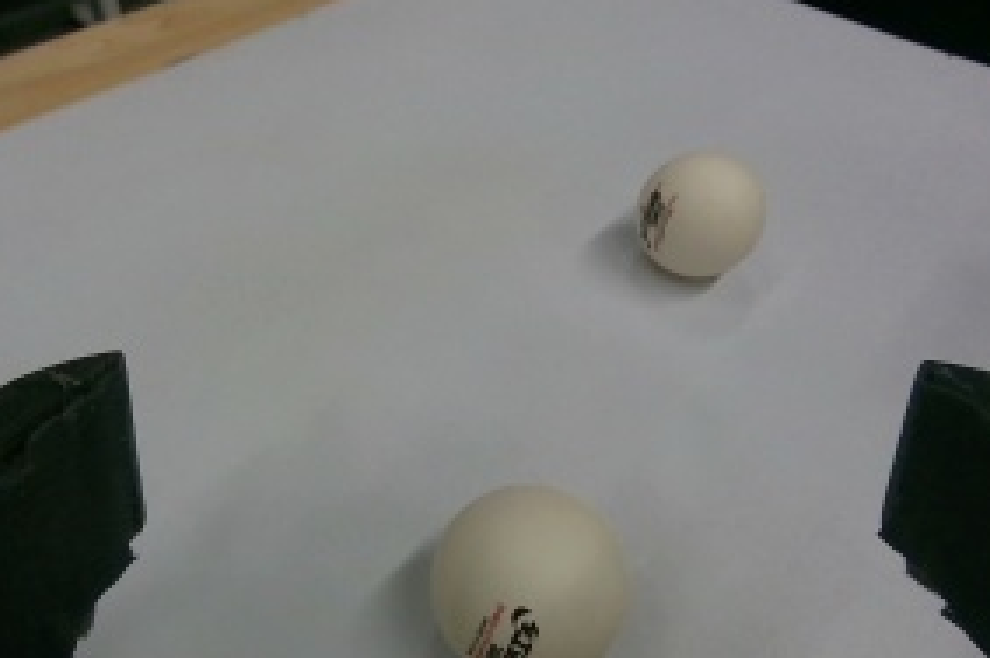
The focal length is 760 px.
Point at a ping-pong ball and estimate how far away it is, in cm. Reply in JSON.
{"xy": [529, 593], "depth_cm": 13.8}
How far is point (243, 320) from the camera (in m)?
0.231
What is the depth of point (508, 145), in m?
0.303
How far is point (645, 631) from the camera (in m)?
0.172
